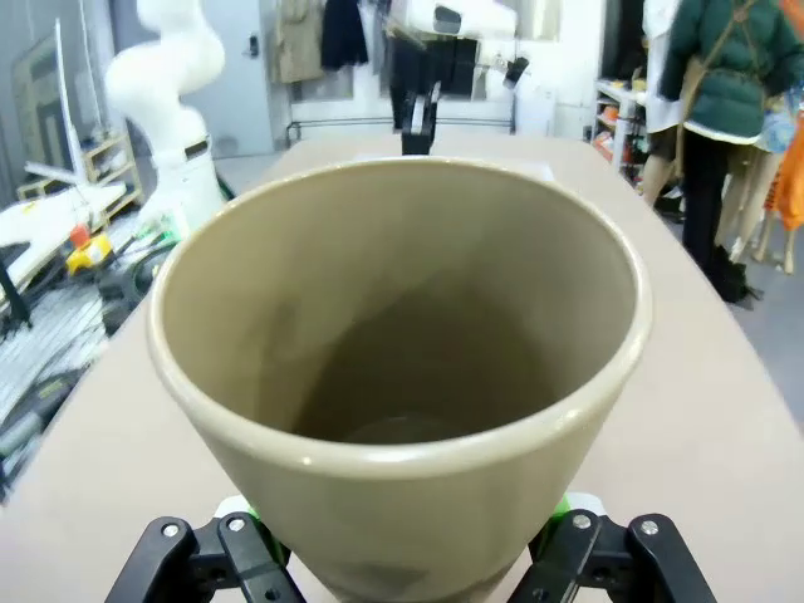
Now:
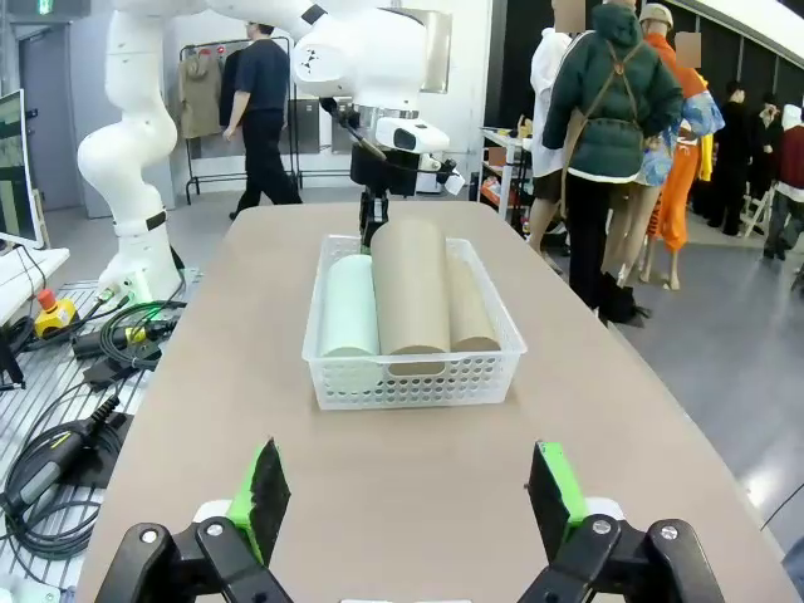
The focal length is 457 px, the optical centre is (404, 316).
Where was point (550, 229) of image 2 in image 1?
[665, 192]
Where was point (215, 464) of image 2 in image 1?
[143, 446]
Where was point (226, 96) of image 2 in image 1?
[328, 38]
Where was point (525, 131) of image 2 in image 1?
[640, 85]
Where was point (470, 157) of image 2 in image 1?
[583, 111]
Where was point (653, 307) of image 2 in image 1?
[765, 288]
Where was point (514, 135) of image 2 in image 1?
[628, 88]
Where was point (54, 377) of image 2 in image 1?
[76, 317]
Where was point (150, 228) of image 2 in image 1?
[189, 158]
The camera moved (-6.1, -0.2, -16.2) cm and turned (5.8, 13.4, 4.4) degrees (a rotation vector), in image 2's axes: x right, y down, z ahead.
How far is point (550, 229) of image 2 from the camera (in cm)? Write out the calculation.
In image 1: (665, 192)
Lens distortion: too large to triangulate
Estimated depth ~ 307.9 cm
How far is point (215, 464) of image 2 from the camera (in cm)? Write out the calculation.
In image 1: (143, 446)
Lens distortion: too large to triangulate
Estimated depth ~ 37.8 cm
